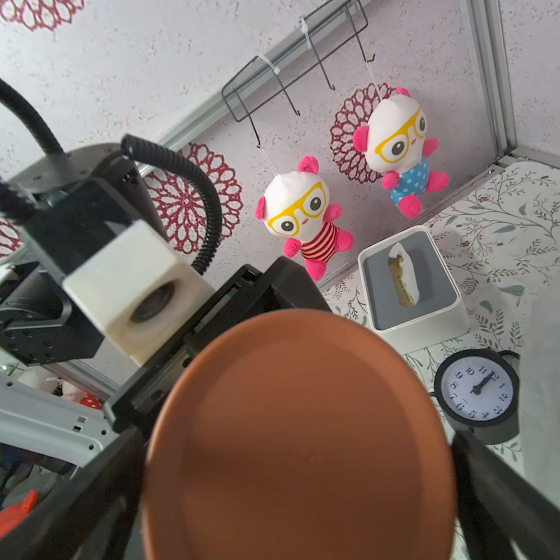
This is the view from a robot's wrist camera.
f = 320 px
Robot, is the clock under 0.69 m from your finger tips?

Yes

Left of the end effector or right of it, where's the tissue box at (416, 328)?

Right

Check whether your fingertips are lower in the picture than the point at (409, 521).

No

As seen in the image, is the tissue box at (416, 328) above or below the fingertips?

Above

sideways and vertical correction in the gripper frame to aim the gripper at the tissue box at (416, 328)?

Right: 0.158 m, down: 0.170 m

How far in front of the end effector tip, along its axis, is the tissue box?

0.292 m

